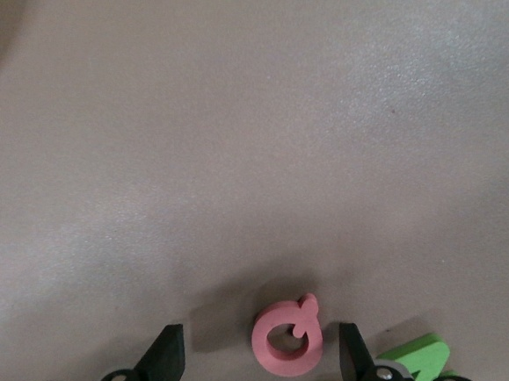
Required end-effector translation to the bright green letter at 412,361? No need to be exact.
right: 7 cm, down: 0 cm, back: 2 cm
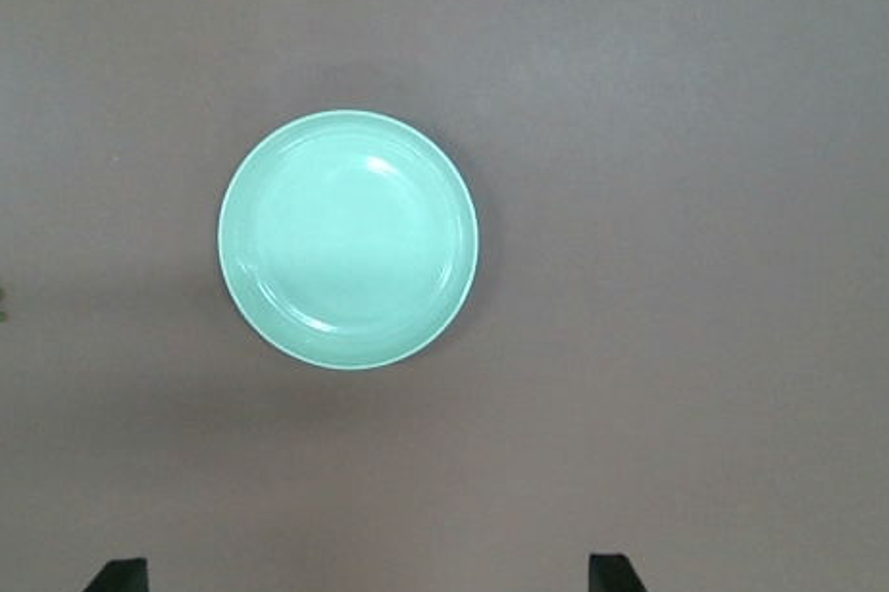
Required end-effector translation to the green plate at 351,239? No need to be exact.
left: 4 cm, up: 6 cm, forward: 43 cm
